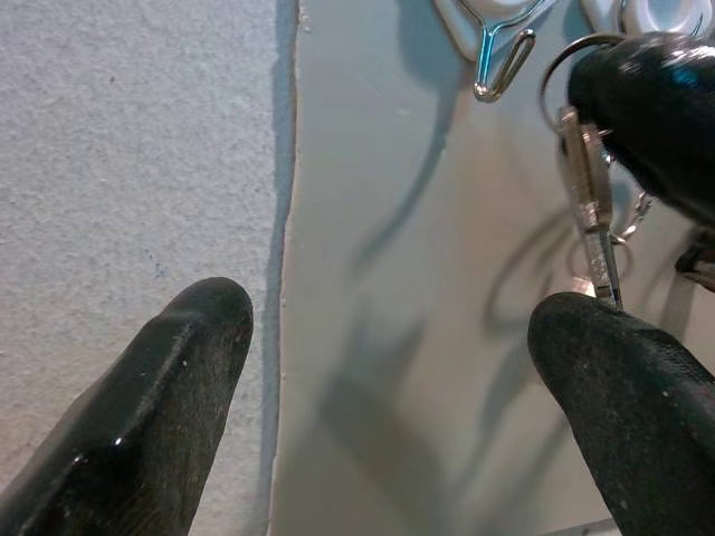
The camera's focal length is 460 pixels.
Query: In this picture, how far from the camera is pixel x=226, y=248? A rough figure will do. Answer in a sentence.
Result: Pixel x=226, y=248 sits 14 cm from the camera.
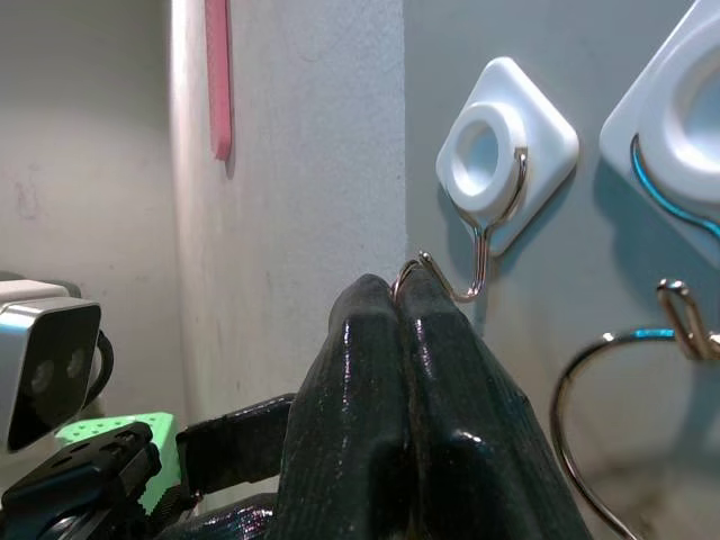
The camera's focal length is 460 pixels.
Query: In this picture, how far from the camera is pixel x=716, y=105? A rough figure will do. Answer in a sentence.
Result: Pixel x=716, y=105 sits 7 cm from the camera.
